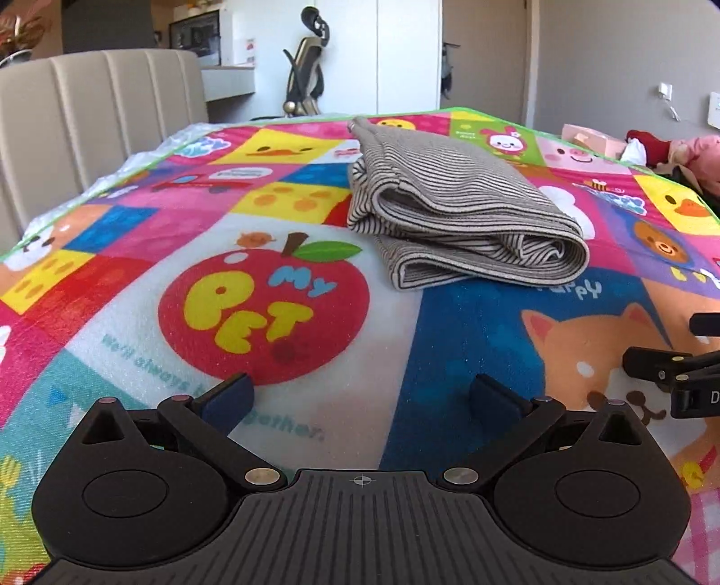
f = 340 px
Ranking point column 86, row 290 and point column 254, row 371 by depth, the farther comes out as point column 86, row 290.
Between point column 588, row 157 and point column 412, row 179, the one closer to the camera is point column 412, row 179.
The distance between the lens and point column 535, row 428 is 7.5 centimeters.
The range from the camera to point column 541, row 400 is 9.2 centimeters.
